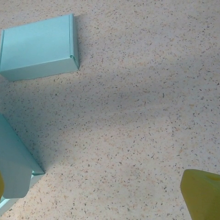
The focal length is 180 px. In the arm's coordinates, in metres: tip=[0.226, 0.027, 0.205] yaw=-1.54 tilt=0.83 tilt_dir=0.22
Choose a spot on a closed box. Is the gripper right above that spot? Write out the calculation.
Closed box: at (38, 47)
Spot straight below the gripper: (116, 177)
Error right in the picture ≈ -0.128 m
Error up in the picture ≈ 0.229 m
Picture right, in the arm's axes = (cos(yaw), sin(yaw)) = (cos(-1.54), sin(-1.54)) = (0.031, -1.000)
Picture up, in the arm's axes = (-sin(yaw), cos(yaw)) = (1.000, 0.031)
Move = error right × picture right + error up × picture up = -0.128 × (0.031, -1.000) + 0.229 × (1.000, 0.031) = (0.225, 0.135) m
New position = tip + move = (0.226, 0.027) + (0.225, 0.135) = (0.451, 0.162) m
Length of the move = √(0.225² + 0.135²) = 0.262 m
Lined up (within 0.02 m)? 0.262 ≥ 0.02, so no
